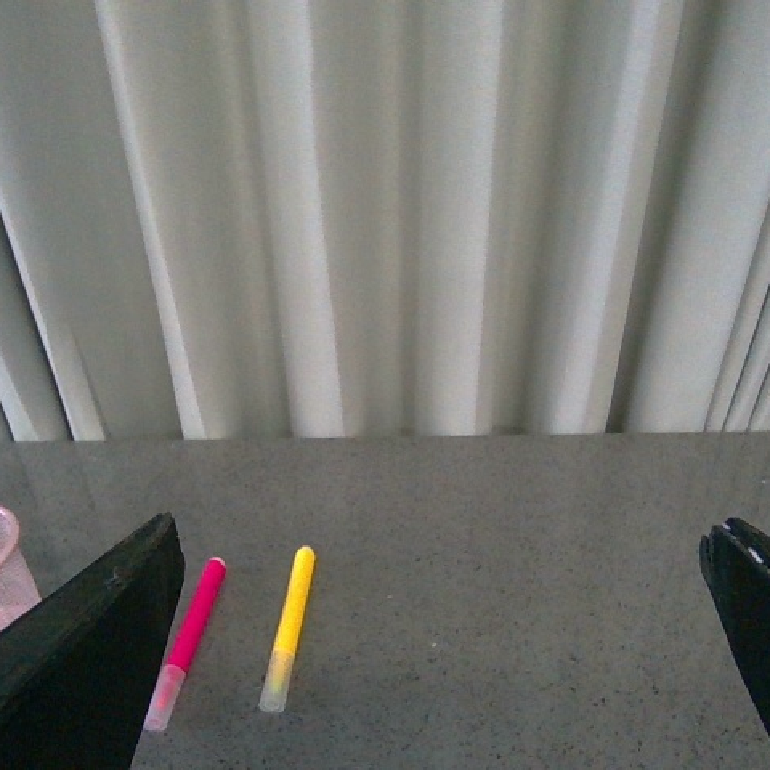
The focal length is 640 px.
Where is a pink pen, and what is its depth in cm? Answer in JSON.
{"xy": [185, 656], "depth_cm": 41.1}
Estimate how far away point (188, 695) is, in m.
0.40
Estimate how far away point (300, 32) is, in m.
0.47
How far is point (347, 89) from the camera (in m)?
0.51
